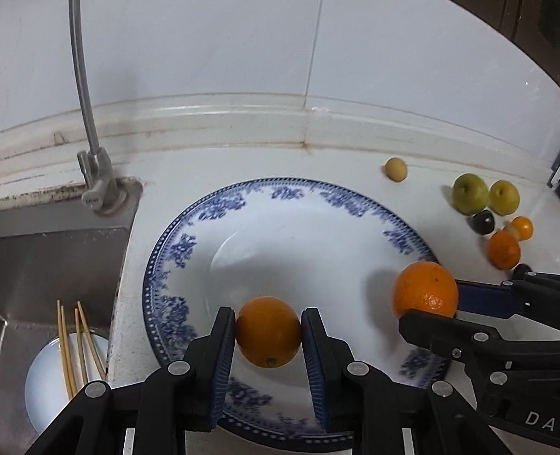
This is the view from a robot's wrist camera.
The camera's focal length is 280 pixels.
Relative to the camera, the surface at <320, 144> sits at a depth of 0.34 m.
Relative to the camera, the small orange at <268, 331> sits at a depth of 0.11 m.
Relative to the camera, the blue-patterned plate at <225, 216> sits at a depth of 0.22 m.
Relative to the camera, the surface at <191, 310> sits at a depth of 0.16 m.
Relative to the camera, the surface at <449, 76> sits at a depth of 0.31 m.
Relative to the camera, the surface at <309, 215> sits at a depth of 0.24 m.
